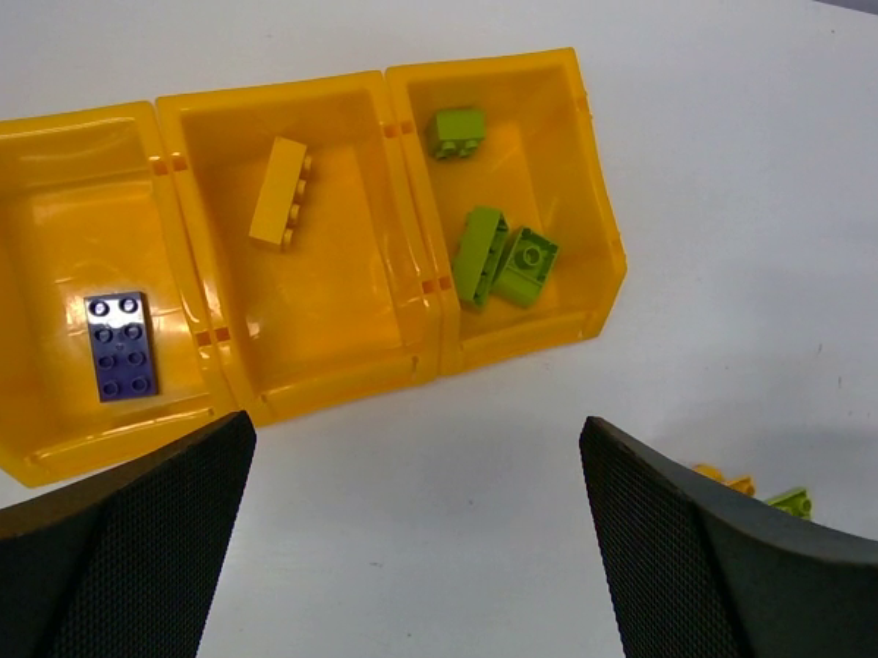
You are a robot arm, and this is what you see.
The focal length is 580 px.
(1) Would the orange-yellow brick at pixel column 282, row 191 have to move rightward in the image to sit directly above or below the purple-blue brick at pixel column 119, row 345?
Solution: no
(2) Would a block dropped immediately to the image-left of the orange-yellow brick at pixel column 282, row 191 crowd the space between the orange-yellow brick at pixel column 282, row 191 and the purple-blue brick at pixel column 119, row 345?
Solution: yes
(3) If this photo were turned upside down, which would then appear lower in it: the purple-blue brick at pixel column 119, row 345 or the orange-yellow brick at pixel column 282, row 191?
Solution: the orange-yellow brick
